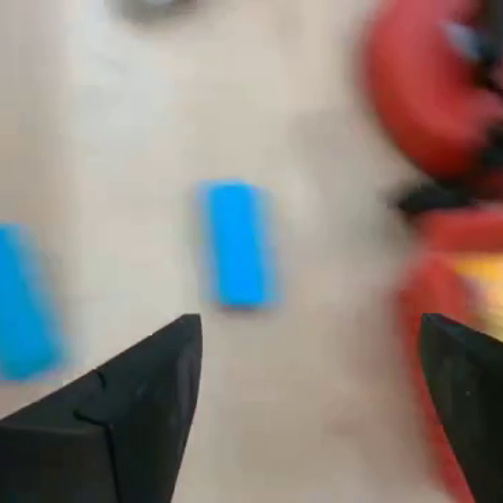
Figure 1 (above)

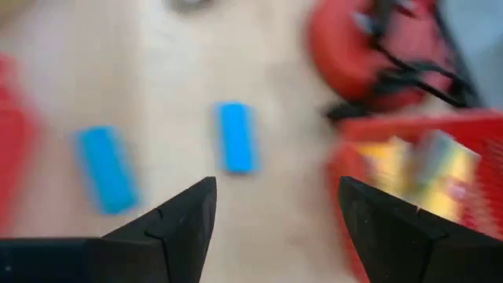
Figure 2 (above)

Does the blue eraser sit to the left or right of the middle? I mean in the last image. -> Left
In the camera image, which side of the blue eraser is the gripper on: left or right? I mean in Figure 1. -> Right
